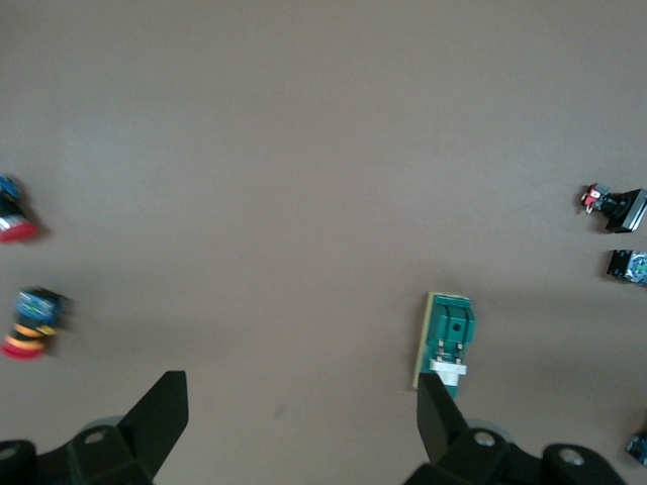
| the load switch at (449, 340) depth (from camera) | 43.5 cm |
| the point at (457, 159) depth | 47.2 cm |
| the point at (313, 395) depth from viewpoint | 48.0 cm |
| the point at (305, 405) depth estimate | 48.0 cm |
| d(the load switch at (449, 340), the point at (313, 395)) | 17.7 cm |
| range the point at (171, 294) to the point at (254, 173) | 17.4 cm |
